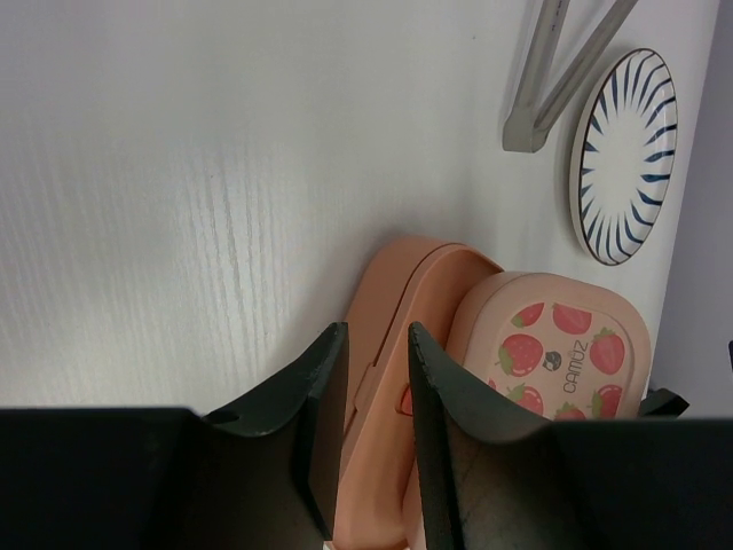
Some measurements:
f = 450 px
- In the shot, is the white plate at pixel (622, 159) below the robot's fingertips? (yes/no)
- no
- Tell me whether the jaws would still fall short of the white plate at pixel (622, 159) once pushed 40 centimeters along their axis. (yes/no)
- no
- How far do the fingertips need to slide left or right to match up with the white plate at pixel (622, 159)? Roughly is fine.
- 25 centimeters right
